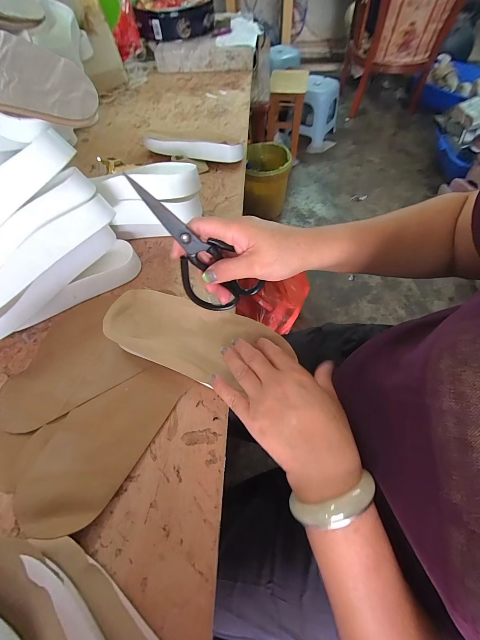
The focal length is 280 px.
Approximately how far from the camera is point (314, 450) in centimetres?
22.5

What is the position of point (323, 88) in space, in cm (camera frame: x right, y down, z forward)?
(52.3, -144.6, 173.2)

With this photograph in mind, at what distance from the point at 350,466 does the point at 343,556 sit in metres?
0.060

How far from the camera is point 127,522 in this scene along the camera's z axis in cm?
27.0

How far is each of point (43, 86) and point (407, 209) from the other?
0.450m

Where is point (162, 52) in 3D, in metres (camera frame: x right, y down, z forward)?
(-0.245, -0.843, 0.875)

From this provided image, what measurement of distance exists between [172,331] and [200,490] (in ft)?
0.584

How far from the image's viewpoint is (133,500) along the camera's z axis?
279 millimetres

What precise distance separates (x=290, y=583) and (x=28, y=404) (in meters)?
0.392

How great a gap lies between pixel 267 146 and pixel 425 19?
1316 millimetres

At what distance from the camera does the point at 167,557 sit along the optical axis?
25.3 centimetres

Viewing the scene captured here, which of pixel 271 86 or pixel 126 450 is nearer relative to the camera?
pixel 126 450

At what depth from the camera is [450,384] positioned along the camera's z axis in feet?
0.576

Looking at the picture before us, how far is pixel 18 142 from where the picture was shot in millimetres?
336

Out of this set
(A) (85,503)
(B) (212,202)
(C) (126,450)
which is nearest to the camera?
(A) (85,503)

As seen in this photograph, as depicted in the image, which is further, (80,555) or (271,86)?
(271,86)

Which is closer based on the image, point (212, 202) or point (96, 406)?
point (96, 406)

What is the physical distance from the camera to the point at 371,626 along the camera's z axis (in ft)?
0.630

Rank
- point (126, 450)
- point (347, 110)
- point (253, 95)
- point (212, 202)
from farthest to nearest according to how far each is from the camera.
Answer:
point (347, 110), point (253, 95), point (212, 202), point (126, 450)

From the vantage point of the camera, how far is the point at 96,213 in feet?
1.168

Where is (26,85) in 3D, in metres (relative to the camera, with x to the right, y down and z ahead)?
(-0.243, -0.268, 0.317)

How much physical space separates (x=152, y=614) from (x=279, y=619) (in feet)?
0.680

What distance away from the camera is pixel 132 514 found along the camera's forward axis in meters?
0.273
